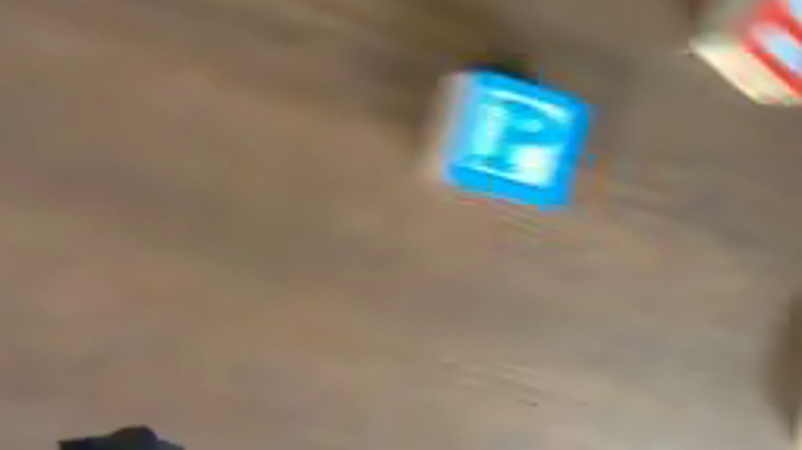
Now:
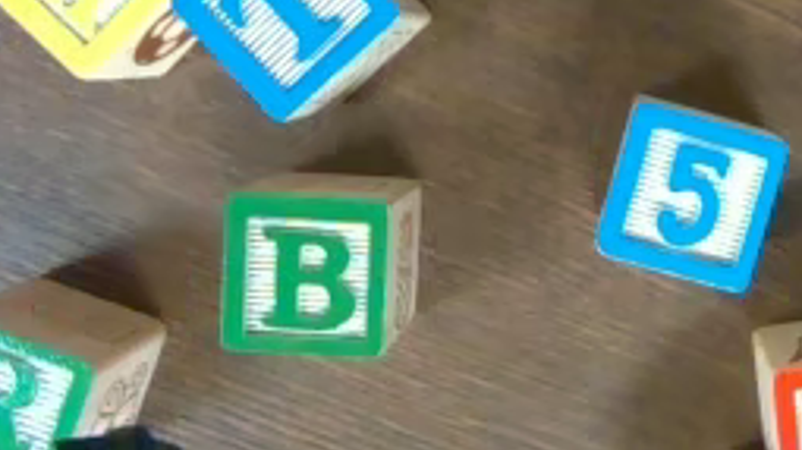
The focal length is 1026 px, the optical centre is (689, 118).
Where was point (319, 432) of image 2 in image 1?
out of view
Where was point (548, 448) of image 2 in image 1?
out of view
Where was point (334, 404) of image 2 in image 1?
out of view
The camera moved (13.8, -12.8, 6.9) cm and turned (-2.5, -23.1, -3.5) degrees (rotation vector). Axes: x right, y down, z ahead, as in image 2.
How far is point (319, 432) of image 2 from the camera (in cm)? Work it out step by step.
Same point in image 1: out of view, so can't triangulate
Depth ≈ 22.2 cm
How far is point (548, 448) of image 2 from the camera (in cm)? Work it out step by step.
Same point in image 1: out of view, so can't triangulate
Depth ≈ 22.5 cm
